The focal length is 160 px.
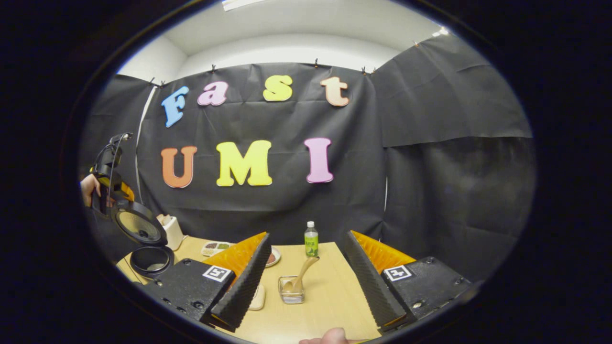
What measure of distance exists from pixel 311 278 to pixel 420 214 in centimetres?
67.3

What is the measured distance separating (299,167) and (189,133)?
812 mm

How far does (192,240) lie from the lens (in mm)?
665

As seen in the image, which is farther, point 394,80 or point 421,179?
point 394,80

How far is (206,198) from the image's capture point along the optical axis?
81.3 centimetres

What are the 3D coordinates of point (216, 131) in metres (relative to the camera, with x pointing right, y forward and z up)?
(-0.581, 0.833, 0.319)

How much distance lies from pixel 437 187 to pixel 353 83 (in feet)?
3.387

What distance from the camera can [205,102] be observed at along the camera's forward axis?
78.4 cm

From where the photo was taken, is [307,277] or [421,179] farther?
[421,179]

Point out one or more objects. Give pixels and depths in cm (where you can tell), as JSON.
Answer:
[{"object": "pale wood-grain tabletop", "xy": [330, 295]}, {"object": "clear square chopstick holder", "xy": [291, 290]}, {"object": "booth wall", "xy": [430, 181], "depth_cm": 60.8}, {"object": "curved wooden spoon", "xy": [302, 274], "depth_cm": 38.6}]

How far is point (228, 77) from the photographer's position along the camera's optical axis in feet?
2.631

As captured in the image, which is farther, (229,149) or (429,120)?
(229,149)

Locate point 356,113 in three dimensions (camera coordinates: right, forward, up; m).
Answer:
(0.350, 0.951, 0.479)

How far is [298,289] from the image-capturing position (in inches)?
13.16

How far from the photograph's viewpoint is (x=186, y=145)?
2.536 ft

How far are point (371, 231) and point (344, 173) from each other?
1.637ft

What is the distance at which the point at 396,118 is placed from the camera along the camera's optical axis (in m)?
0.820

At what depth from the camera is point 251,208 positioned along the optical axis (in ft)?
2.837
